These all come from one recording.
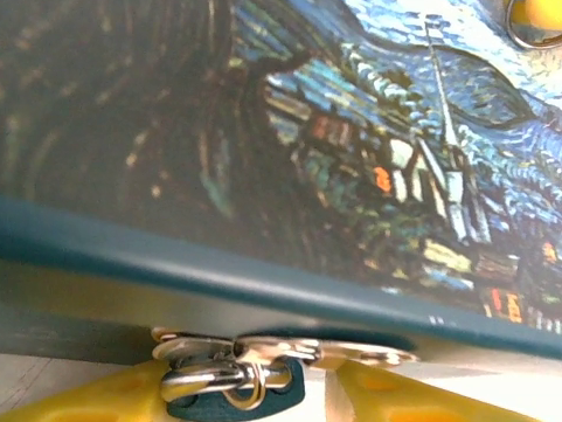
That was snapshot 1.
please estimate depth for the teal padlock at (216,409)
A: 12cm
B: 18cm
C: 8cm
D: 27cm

C: 8cm

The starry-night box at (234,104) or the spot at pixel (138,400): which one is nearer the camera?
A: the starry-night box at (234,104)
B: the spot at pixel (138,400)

A: the starry-night box at (234,104)

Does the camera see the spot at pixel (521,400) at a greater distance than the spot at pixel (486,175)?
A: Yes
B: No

A: Yes

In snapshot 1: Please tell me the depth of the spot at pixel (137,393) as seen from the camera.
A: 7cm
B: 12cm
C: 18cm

A: 7cm

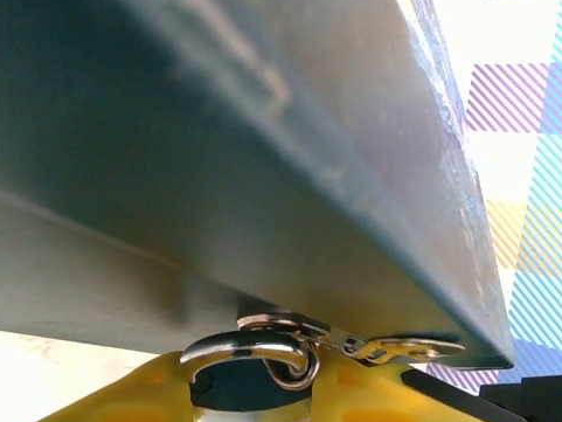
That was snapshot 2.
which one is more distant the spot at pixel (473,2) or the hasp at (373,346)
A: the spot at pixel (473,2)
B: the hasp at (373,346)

A: the spot at pixel (473,2)

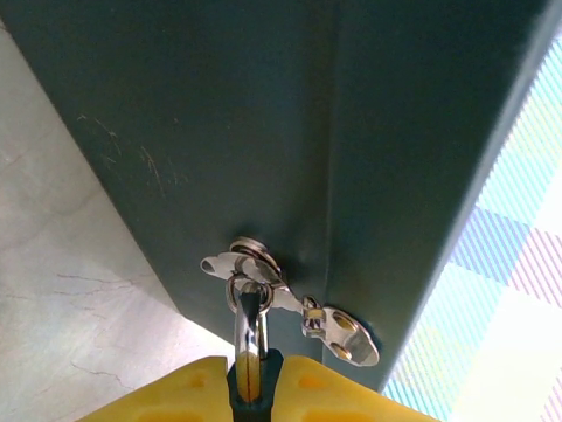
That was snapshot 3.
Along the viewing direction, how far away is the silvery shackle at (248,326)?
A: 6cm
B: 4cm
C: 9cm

C: 9cm

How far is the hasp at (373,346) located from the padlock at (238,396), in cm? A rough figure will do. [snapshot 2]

3cm

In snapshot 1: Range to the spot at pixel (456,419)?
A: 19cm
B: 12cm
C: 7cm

C: 7cm

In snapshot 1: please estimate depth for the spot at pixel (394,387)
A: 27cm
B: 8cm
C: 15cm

B: 8cm

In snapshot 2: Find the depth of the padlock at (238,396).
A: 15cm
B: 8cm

B: 8cm

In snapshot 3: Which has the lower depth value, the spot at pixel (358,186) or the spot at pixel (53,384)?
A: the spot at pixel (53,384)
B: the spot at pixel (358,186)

B: the spot at pixel (358,186)

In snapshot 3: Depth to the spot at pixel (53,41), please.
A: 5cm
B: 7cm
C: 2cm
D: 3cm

B: 7cm

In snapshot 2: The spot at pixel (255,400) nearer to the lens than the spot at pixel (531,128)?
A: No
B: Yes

B: Yes

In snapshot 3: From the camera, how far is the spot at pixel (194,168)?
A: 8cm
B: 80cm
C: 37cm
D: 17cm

A: 8cm

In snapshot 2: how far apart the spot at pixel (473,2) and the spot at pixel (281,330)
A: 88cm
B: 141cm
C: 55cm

C: 55cm

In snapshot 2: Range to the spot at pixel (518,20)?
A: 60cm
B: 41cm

A: 60cm

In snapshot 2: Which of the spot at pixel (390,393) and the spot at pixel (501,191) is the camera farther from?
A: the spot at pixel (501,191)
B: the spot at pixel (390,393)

A: the spot at pixel (501,191)

